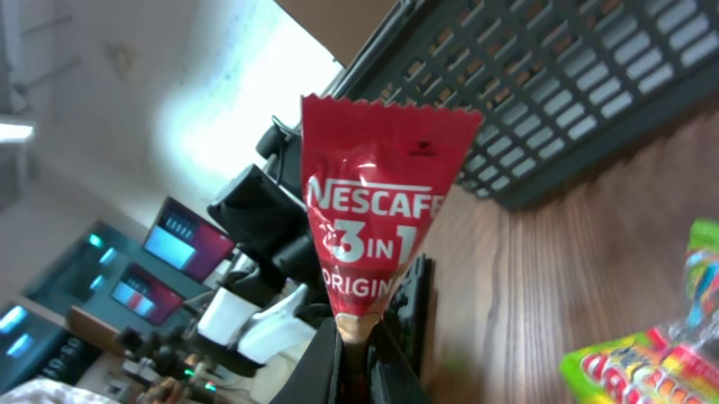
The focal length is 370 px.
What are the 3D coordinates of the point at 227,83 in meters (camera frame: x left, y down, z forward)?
(1.117, -1.020, 3.156)

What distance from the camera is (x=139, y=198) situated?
4076 mm

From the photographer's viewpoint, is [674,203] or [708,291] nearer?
[708,291]

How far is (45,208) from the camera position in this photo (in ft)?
13.531

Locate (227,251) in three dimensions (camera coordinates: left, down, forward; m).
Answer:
(0.581, 0.231, 1.644)

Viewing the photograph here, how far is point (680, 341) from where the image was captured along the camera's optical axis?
216 mm

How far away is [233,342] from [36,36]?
4.077 m

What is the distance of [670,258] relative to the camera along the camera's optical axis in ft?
0.950

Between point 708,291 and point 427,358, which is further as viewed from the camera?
point 427,358

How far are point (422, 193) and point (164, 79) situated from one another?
12.320ft

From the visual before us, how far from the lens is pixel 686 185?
1.031 feet

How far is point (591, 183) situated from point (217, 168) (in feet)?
12.147

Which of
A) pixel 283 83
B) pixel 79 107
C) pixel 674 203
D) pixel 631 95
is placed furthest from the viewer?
pixel 79 107

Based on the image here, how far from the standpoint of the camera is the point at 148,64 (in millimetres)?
3171

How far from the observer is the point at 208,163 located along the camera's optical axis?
367.5cm

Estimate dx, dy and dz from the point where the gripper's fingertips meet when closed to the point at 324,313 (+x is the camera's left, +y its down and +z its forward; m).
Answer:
(0.035, 0.088, 0.302)

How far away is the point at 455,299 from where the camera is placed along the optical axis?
46.6 centimetres

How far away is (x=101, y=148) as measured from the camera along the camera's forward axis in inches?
148.57

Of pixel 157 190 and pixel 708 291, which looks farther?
pixel 157 190

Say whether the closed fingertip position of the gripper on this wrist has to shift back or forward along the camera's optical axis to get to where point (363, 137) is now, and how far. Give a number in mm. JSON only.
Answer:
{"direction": "back", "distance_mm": 33}

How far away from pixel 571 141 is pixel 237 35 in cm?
305.1

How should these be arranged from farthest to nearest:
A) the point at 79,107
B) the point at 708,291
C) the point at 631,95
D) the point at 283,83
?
the point at 79,107 > the point at 283,83 > the point at 631,95 > the point at 708,291

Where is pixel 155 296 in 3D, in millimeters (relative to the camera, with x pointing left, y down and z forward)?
(1081, 518, 1952)

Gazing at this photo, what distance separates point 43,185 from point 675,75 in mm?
5508

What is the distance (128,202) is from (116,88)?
1.385 m

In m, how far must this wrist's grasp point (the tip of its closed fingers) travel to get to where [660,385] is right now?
0.216

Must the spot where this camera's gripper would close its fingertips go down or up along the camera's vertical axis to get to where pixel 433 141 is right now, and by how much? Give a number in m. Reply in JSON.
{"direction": "up", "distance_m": 0.045}
